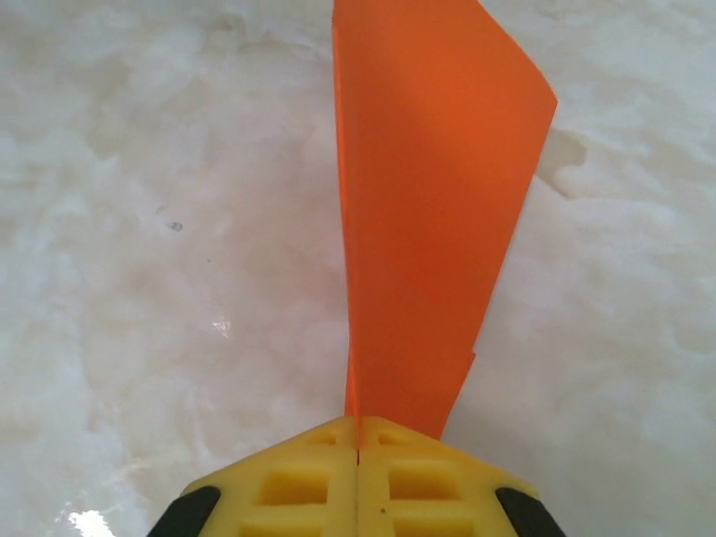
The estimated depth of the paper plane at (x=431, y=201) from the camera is 13.6 cm.
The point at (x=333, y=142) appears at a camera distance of 16.3 cm.
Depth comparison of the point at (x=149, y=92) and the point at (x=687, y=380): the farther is the point at (x=149, y=92).
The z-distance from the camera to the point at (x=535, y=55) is 17.8 cm.
